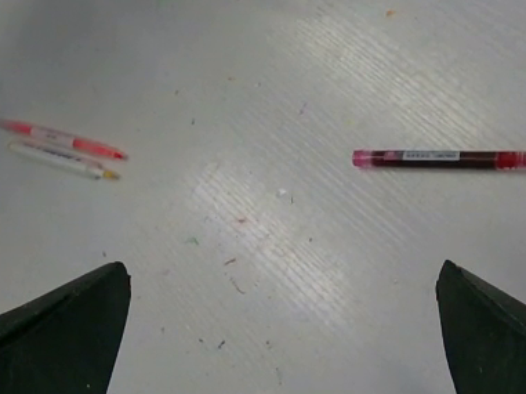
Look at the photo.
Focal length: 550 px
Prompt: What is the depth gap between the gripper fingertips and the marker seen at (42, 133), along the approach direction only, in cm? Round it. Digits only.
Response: 24

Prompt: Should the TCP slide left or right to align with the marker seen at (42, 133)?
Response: left

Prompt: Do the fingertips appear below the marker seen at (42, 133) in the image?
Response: yes

